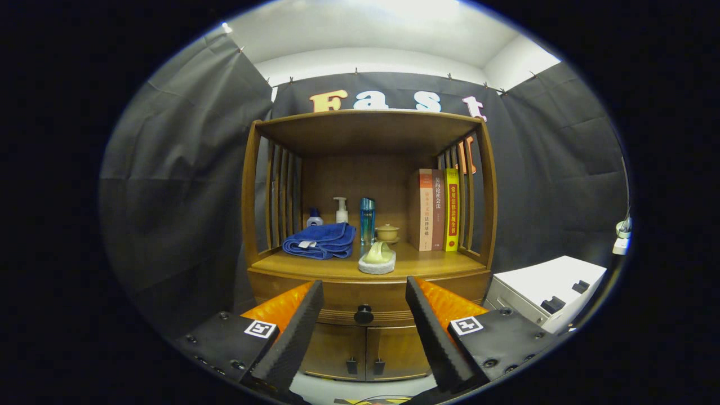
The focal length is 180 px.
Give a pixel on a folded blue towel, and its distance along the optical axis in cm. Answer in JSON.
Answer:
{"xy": [320, 241], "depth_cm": 48.1}

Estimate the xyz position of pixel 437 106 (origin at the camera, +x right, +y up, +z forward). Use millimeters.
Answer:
(526, 771, 1029)

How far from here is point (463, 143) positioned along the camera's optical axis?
0.460m

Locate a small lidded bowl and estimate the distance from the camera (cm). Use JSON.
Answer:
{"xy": [387, 232], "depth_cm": 62.0}

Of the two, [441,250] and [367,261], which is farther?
[441,250]

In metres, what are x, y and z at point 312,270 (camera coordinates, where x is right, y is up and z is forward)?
(-0.106, -0.172, 0.377)

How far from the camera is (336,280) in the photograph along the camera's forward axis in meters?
0.340

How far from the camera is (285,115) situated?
3.736 feet

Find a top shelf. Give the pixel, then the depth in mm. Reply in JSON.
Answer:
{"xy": [369, 120], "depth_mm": 399}

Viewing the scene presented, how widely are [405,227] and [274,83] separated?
5.522 feet

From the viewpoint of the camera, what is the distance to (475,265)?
350 millimetres

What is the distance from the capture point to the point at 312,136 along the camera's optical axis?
485 millimetres

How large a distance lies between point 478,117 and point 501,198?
0.907 meters

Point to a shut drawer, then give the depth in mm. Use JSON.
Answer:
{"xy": [366, 301], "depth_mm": 331}

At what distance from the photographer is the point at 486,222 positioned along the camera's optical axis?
0.347m

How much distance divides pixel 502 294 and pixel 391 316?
485mm

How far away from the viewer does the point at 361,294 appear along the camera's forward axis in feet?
1.089

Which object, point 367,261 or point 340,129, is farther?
point 340,129

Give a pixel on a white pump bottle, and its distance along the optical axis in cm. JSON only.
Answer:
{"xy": [341, 211], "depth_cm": 68.2}

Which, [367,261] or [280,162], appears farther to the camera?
[280,162]

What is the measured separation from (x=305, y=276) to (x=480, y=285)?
15.50 inches

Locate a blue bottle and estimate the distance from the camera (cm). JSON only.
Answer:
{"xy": [367, 220], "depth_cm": 65.5}

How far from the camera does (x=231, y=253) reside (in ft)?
2.493
